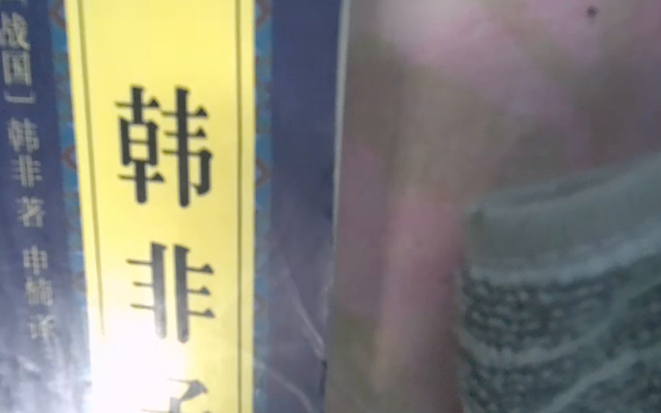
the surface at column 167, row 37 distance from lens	71 millimetres
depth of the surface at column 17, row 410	78 millimetres
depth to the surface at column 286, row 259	80 millimetres
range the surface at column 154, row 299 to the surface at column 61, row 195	22 millimetres
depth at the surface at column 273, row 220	78 millimetres
